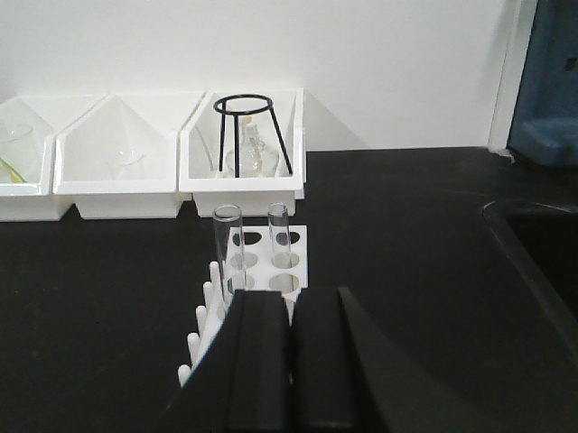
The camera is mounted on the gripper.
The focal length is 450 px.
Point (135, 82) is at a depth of 72 cm.
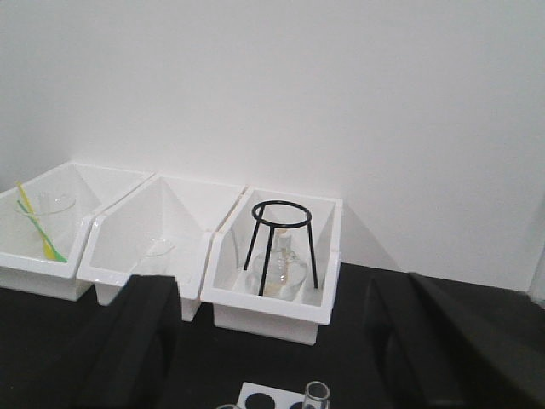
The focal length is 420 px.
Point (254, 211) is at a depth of 56 cm.
